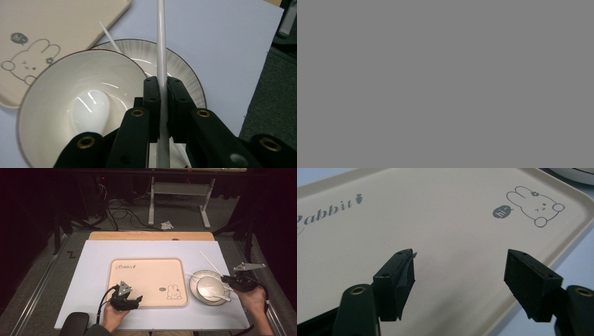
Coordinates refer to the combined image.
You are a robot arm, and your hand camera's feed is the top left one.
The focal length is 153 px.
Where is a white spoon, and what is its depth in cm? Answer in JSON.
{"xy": [90, 108], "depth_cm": 19.2}
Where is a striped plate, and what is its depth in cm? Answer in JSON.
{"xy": [189, 73], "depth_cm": 19.1}
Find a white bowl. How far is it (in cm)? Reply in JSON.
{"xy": [52, 84], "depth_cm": 15.1}
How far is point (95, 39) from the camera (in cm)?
24.5
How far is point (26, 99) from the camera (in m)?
0.13
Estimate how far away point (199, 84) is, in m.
0.18
